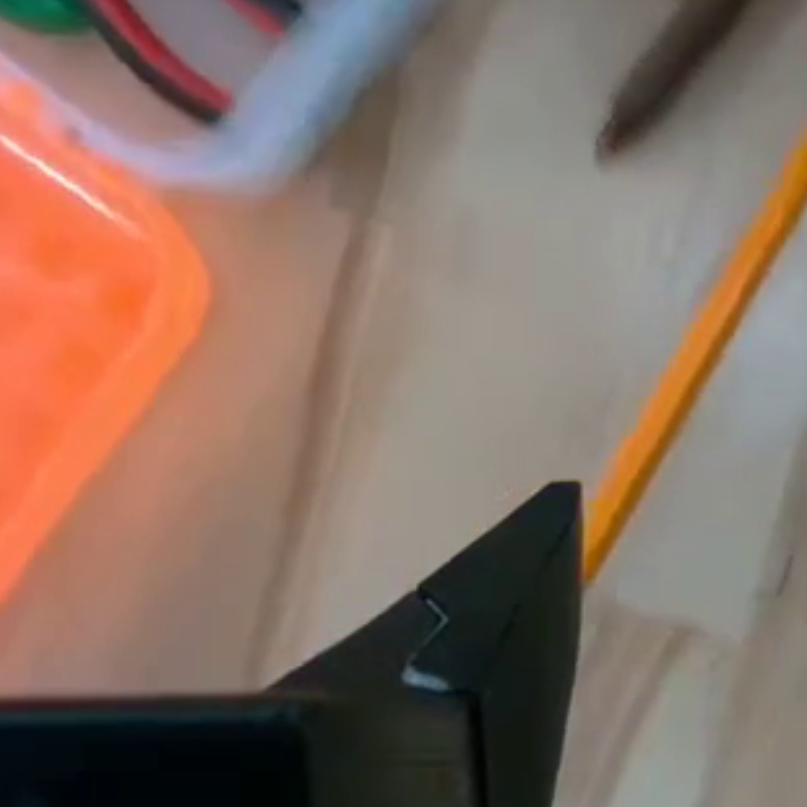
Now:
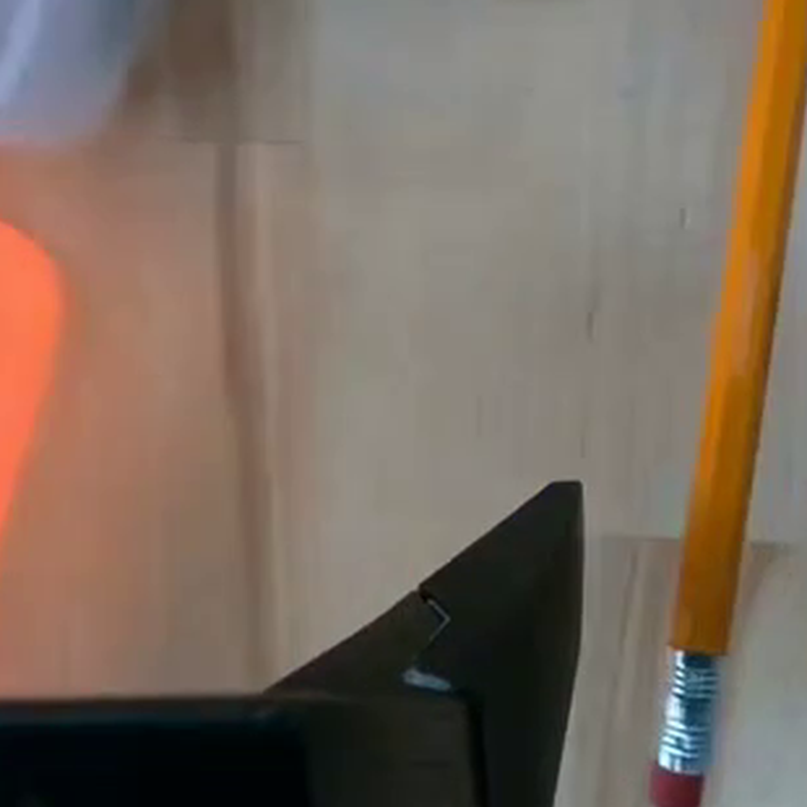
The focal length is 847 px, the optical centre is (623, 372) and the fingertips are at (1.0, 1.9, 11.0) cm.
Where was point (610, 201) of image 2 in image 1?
[635, 339]
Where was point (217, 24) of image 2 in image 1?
[382, 129]
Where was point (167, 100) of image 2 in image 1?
[328, 173]
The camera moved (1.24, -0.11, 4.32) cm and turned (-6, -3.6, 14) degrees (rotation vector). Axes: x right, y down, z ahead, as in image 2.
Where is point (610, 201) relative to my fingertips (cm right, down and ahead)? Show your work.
In image 1: (635, 339)
Lens distortion: small
Without the rotation = (635, 339) rotated by (6, 3.6, -14) degrees = (669, 242)
Disparity in x = 669 - 610 = 59 px
Pixels from centre = 669 - 623 = 46 px
Depth = (focal length * move right - pixels from centre * move ahead) / disparity = (847 * 1.24 - 46 * 4.32) / 59 = (1050.28 - 198.72) / 59 = 851.56 / 59 = 14.4 cm
Right of the camera = (x - centre x) * depth / focal length = (610 - 623) * 14.4 / 847 = -0.2 cm
Down from the camera = (y - centre y) * depth / focal length = (201 - 372) * 14.4 / 847 = -2.9 cm
From the fingertips = (right, down, depth) - fingertips = (-0.2, -2.9, 14.4) - (1.0, 1.9, 11.0) = (-1.2, -4.8, 3.4) cm
Between the fingers? no
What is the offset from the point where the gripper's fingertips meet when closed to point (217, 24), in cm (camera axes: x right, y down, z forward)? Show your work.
In image 1: (382, 129)
Lens distortion: small
Without the rotation = (382, 129) rotated by (6, 3.6, -14) degrees = (369, 97)
Disparity in x = 369 - 217 = 152 px
Pixels from centre = 369 - 623 = -254 px
Depth = (focal length * move right - pixels from centre * move ahead) / disparity = (847 * 1.24 - (-254) * 4.32) / 152 = (1050.28 - (-1097.28)) / 152 = 2147.56 / 152 = 14.1 cm
Right of the camera ~ -6.9 cm
Down from the camera ~ -5.9 cm
From the fingertips = (right, down, depth) - fingertips = (-6.9, -5.9, 14.1) - (1.0, 1.9, 11.0) = (-7.9, -7.8, 3.1) cm
Between the fingers? no
